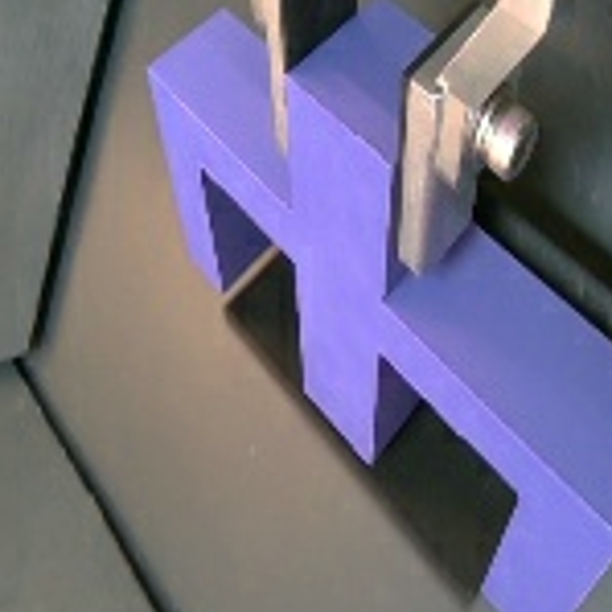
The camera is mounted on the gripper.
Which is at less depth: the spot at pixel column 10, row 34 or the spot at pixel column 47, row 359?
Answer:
the spot at pixel column 10, row 34
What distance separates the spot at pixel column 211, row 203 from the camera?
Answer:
about 205 millimeters
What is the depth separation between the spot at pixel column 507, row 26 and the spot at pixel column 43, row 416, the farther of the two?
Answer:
about 281 millimeters
